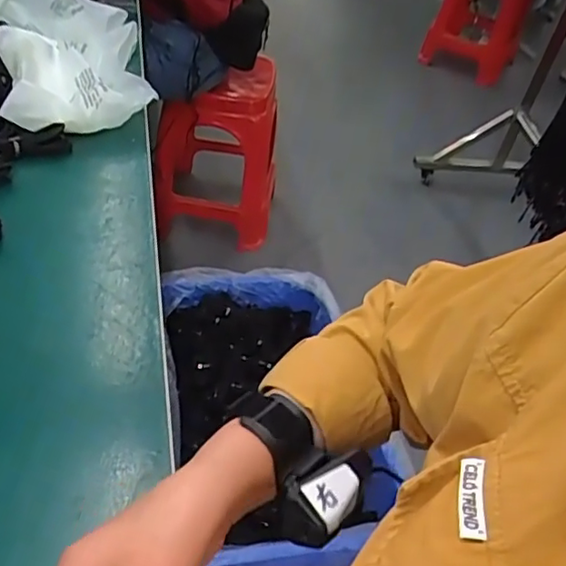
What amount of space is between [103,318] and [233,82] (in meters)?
1.008

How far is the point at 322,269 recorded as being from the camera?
191.7 centimetres

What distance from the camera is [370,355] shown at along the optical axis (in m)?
0.390

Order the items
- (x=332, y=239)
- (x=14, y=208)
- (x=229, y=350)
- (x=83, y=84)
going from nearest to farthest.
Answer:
(x=14, y=208)
(x=83, y=84)
(x=229, y=350)
(x=332, y=239)

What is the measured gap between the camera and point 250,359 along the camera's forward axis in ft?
3.942

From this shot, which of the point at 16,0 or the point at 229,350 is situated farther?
the point at 229,350

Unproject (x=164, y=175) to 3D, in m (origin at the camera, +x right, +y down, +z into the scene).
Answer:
(-0.304, -0.275, 1.534)

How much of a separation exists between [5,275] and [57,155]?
0.555 ft

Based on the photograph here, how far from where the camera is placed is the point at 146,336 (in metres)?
0.483

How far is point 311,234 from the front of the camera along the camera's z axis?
1.875 metres

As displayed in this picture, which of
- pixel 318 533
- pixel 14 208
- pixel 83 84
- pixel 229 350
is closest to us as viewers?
pixel 318 533

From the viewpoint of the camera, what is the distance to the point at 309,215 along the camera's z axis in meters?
1.878

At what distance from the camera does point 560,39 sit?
7.040 ft

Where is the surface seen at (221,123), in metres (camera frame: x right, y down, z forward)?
(-0.149, -0.381, 1.445)

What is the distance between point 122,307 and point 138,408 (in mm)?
104

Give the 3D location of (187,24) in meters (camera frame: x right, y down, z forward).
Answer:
(-0.199, -0.533, 1.256)

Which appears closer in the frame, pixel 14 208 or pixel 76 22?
pixel 14 208

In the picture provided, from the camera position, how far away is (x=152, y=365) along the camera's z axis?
1.510 feet

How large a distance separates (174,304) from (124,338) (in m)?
0.727

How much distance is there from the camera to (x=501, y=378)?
258 mm

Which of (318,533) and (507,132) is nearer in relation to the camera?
(318,533)

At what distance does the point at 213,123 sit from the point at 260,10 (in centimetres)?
26.9

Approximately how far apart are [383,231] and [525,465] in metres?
1.751
